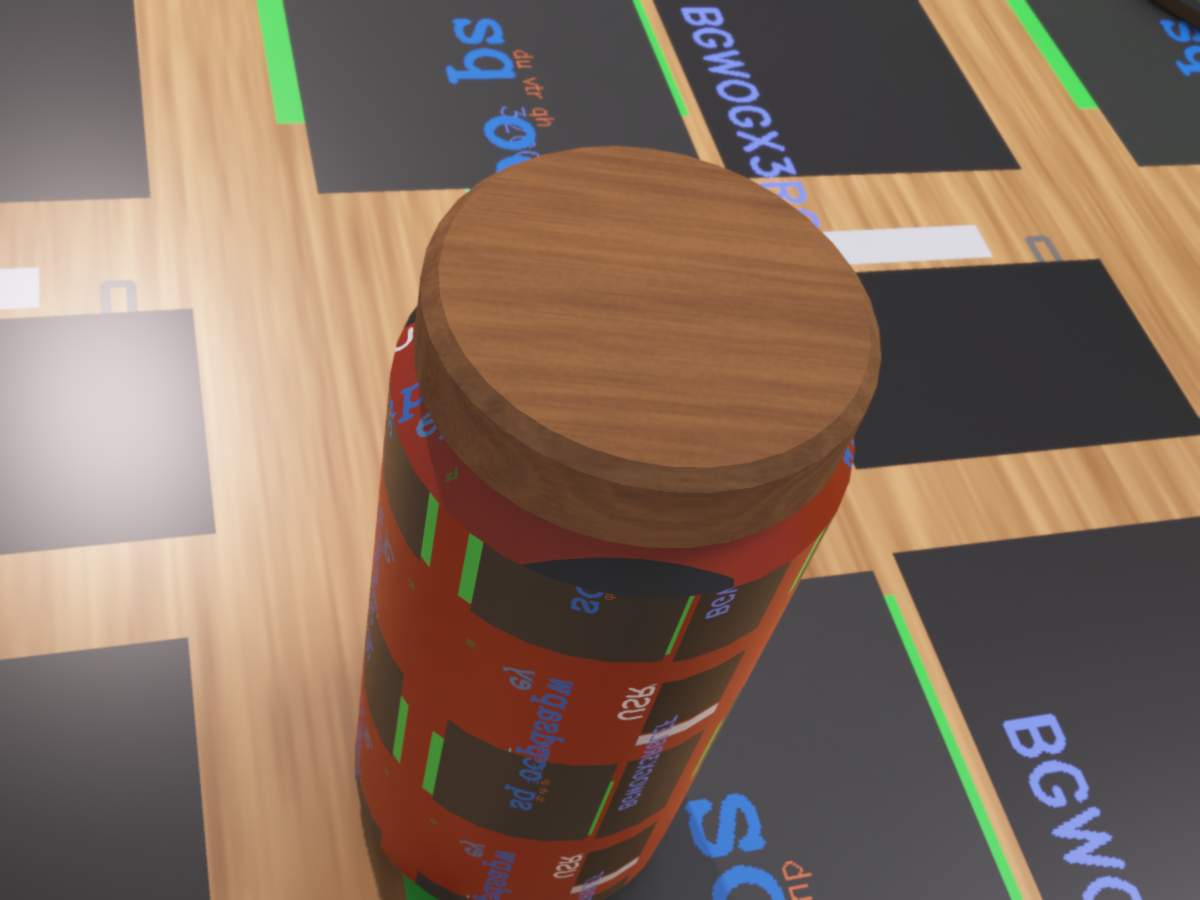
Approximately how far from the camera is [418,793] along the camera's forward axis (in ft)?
0.741

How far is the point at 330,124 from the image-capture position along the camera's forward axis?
15.08 inches

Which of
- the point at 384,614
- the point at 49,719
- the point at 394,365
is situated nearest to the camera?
the point at 394,365

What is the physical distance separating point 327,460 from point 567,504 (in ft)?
0.544

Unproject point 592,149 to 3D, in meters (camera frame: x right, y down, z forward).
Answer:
(-0.001, -0.040, 0.184)

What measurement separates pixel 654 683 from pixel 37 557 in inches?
6.26

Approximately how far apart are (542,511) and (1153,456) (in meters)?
0.250

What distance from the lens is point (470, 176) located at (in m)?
0.380

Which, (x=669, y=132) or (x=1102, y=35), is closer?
(x=669, y=132)

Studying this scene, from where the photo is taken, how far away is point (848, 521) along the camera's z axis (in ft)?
1.081

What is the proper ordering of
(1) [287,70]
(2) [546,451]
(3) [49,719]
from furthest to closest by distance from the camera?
(1) [287,70], (3) [49,719], (2) [546,451]

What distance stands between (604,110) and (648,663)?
262mm

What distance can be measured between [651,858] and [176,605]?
10.8cm

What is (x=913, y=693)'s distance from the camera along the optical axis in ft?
0.995

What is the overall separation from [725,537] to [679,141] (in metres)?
0.262

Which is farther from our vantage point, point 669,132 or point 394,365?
point 669,132

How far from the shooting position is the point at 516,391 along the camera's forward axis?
156mm

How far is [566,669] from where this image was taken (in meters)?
0.180

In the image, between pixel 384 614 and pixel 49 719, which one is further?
pixel 49 719

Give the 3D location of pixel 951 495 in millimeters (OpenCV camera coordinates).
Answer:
(86, 11, 340)

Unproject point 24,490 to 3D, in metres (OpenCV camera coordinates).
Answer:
(-0.122, 0.009, 0.295)

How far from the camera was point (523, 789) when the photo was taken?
209 millimetres

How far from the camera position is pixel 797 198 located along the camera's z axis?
1.310 ft
